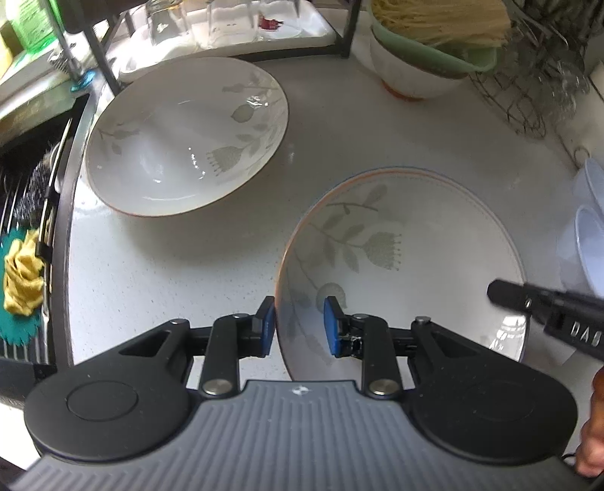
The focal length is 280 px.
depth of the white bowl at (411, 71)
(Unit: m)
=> about 0.222 m
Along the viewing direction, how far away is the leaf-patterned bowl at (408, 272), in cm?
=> about 19.9 cm
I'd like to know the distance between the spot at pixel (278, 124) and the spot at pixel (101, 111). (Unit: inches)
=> about 8.9 in
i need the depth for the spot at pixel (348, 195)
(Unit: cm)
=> about 18.4 cm
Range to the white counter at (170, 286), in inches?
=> about 7.6 in
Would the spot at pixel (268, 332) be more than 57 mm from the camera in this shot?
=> yes
